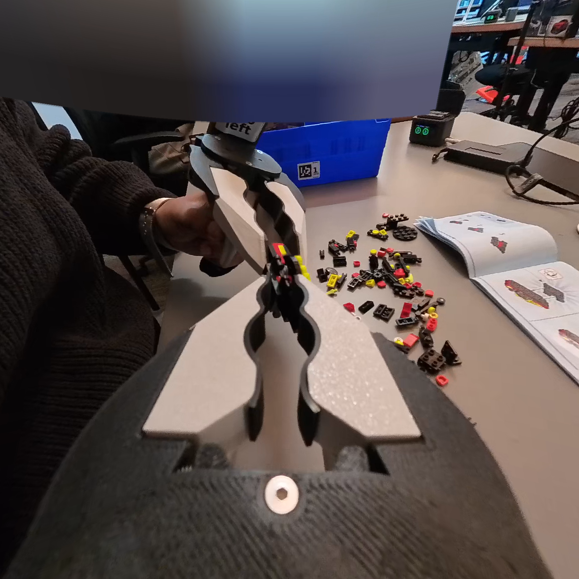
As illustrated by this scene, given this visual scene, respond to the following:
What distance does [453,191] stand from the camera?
47.3 cm

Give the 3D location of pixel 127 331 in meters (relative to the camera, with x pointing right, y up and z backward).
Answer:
(-0.148, -0.038, -0.252)

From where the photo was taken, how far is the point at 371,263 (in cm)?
34.8

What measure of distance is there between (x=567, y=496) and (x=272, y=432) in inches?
7.41

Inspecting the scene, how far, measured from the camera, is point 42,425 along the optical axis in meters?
0.165

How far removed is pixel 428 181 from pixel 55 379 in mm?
576

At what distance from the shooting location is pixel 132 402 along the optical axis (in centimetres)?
6.8

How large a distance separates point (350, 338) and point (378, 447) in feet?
0.117

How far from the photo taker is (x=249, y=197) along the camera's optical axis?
24.7 cm

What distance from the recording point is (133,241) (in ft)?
1.038

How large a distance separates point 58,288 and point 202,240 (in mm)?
121

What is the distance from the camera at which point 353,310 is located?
29.5cm

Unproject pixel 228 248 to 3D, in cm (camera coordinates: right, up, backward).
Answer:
(-4.6, 3.1, -21.0)

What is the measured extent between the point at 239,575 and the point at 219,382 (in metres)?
0.041

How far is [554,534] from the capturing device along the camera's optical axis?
15.8 cm

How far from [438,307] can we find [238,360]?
27.1 cm

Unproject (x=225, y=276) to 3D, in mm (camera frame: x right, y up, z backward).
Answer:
(-83, 18, -362)

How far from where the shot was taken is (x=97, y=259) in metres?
0.252

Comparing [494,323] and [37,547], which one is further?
[494,323]
